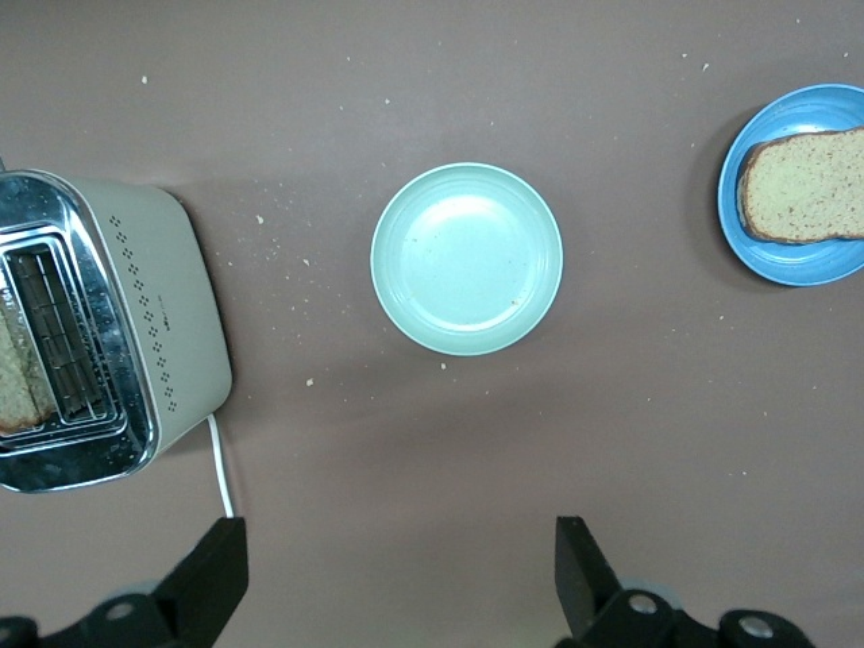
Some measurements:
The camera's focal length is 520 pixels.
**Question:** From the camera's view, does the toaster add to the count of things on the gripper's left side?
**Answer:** yes

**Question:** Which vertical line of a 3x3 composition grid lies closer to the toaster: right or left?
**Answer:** left

